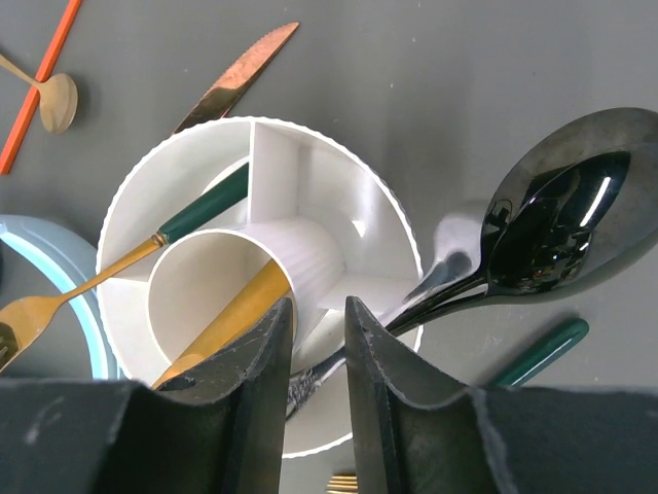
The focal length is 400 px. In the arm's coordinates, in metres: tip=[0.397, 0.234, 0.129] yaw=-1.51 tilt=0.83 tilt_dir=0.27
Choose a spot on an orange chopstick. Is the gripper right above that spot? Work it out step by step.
Orange chopstick: pixel (19, 129)
Where the gripper would land: (352, 276)
Gap right in the picture ≈ -0.249 m
Gap up in the picture ≈ 0.096 m
Picture right, in the arm's axes = (cos(yaw), sin(yaw)) = (cos(-1.51), sin(-1.51)) = (0.061, -0.998)
Picture up, in the arm's axes = (-sin(yaw), cos(yaw)) = (0.998, 0.061)
Move = gap right × picture right + gap up × picture up = -0.249 × (0.061, -0.998) + 0.096 × (0.998, 0.061) = (0.081, 0.254) m
Goal = tip + move = (0.397, 0.234) + (0.081, 0.254) = (0.478, 0.488) m
Distance to move = √(0.081² + 0.254²) = 0.267 m
Lined up (within 0.02 m)? 0.267 ≥ 0.02, so no
